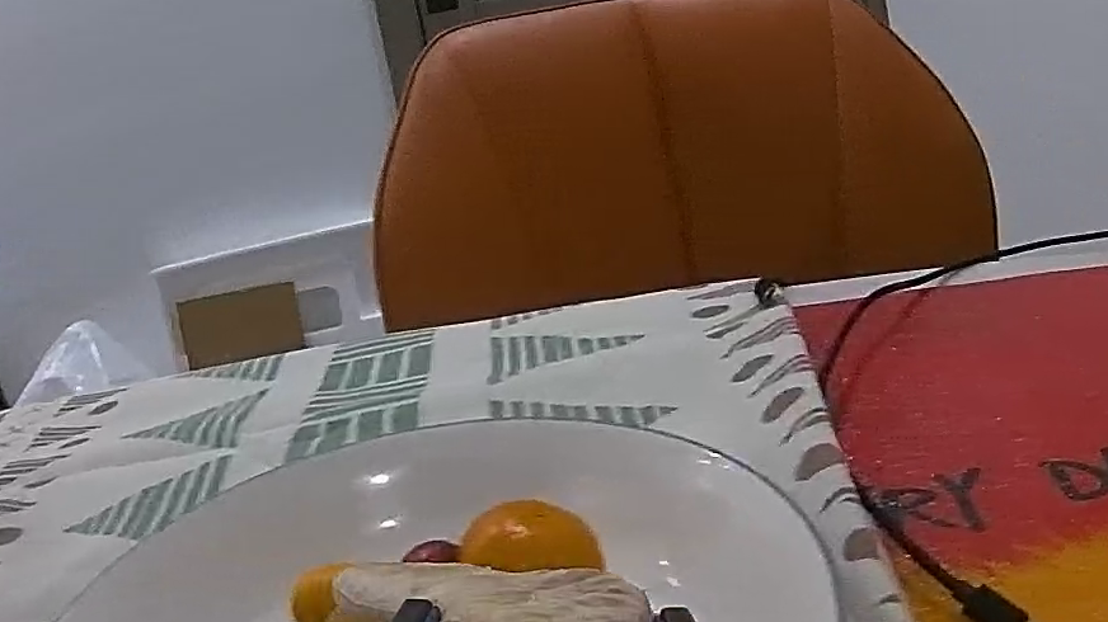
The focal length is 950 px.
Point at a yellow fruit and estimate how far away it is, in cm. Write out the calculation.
Position in the image: (527, 535)
Endpoints: (463, 535), (594, 535)
Apparent size = 594 - 463 = 131 px
Real size ≈ 3.4 cm
Depth = focal length × real size / apparent size = 950 × 3.4 / 131 = 24.7 cm
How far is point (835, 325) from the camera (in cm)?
42.5
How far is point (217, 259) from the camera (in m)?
1.665
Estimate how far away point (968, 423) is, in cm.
32.9
